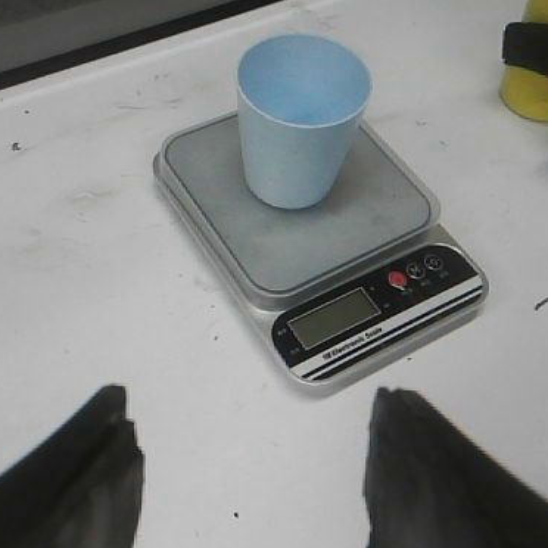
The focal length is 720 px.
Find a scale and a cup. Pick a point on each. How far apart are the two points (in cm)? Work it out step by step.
Scale: pixel (348, 282), depth ≈ 43.6 cm
Cup: pixel (302, 84), depth ≈ 43.3 cm
Difference in the image plane ≈ 12.1 cm
Depth difference = 43.6 - 43.3 = 0.3 cm
Distance = sqrt(difference in the image plane^2 + depth difference^2) = sqrt(12.1^2 + 0.3^2) = 12.1 cm
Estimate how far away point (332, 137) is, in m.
0.39
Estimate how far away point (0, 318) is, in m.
0.43
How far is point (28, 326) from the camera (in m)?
0.43
